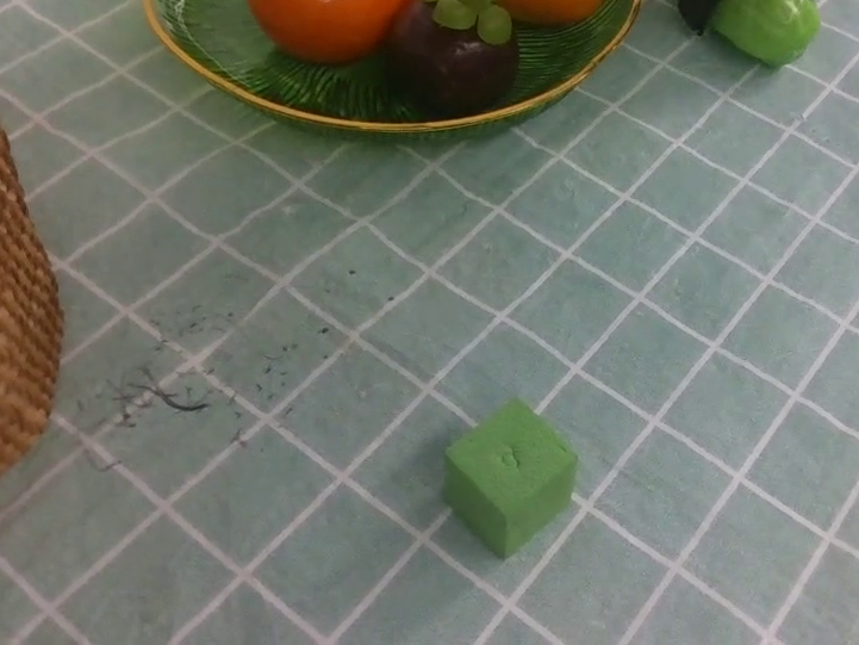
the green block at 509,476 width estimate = 5 cm
